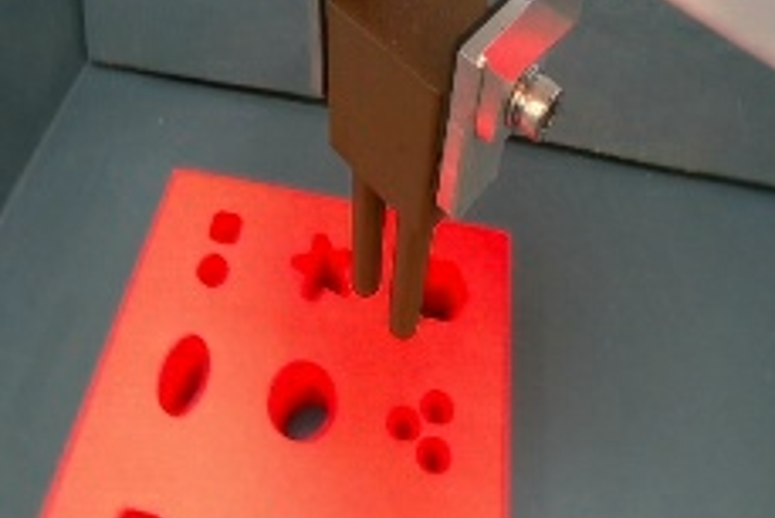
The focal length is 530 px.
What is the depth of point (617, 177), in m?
0.427
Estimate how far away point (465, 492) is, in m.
0.269
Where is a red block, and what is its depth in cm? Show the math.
Location: (255, 455)
Opposite edges: (82, 414), (505, 414)
Size in the image = 505 - 82 = 423 px
True size ≈ 23.0 cm
Distance = focal length × true size / size in the image = 530 × 23.0 / 423 = 28.8 cm
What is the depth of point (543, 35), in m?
0.099
